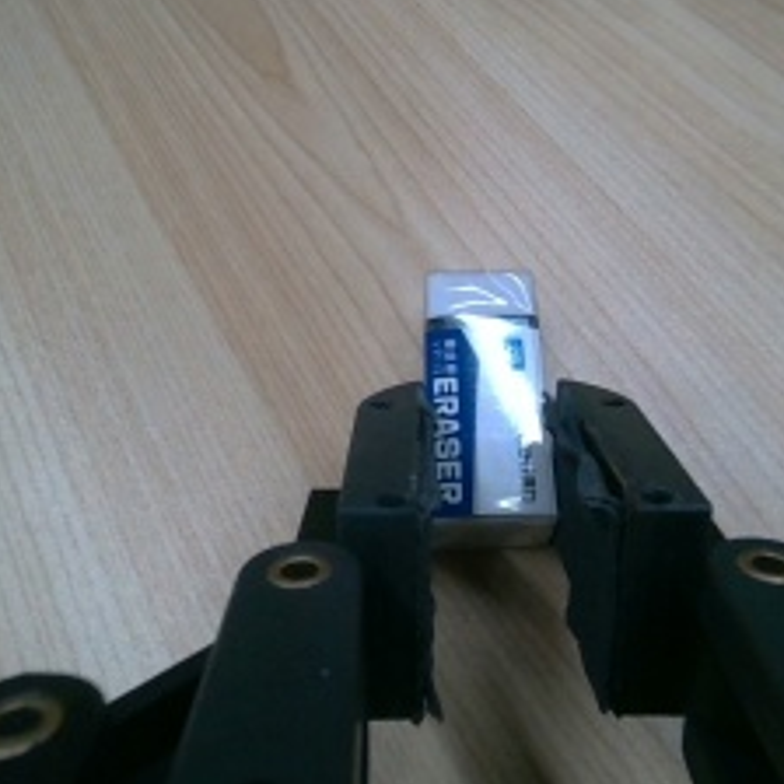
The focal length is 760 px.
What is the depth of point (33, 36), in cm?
18.0
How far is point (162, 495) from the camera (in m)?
0.116
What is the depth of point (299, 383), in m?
0.126
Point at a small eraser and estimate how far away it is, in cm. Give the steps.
Pixel: (484, 421)
Opposite edges: (433, 412), (549, 405)
Apparent size = √((549 - 433)² + (412 - 405)²) = 116 px
True size ≈ 1.4 cm
Distance = focal length × true size / apparent size = 760 × 1.4 / 116 = 9.2 cm
